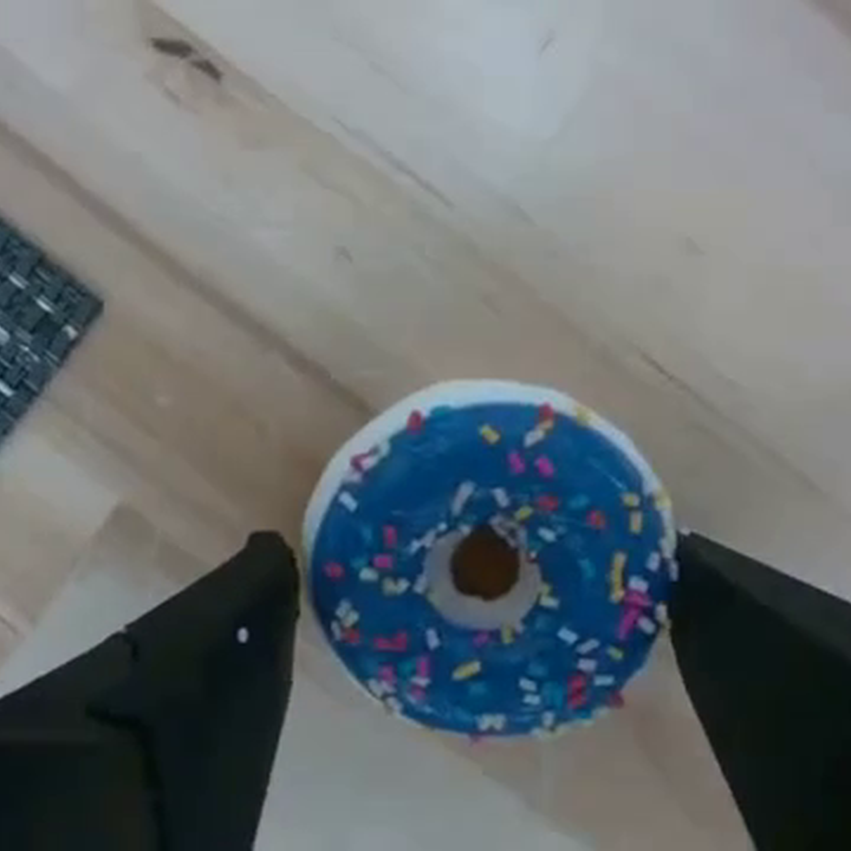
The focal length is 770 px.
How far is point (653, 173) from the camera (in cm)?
10.4
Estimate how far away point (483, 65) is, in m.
0.104
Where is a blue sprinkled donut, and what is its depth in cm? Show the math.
Location: (488, 457)
Edges: (308, 559), (672, 559)
Size in the image = 672 - 308 = 364 px
Real size ~ 4.6 cm
Distance from the camera = focal length * real size / size in the image = 770 * 4.6 / 364 = 9.7 cm
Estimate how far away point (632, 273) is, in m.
0.106
